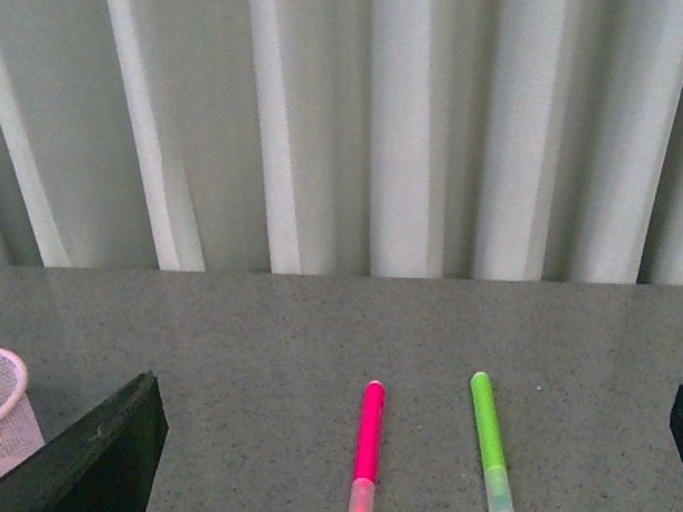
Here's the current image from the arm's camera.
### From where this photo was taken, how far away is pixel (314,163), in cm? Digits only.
60.7

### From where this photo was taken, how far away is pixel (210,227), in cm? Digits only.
66.6

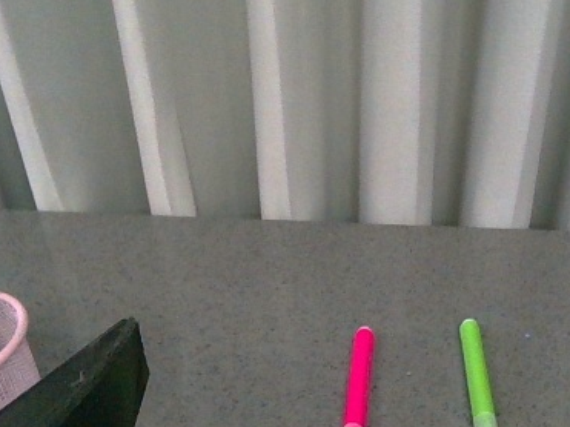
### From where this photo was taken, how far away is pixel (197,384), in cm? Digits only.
46.2

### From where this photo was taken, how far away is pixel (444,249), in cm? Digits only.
59.9

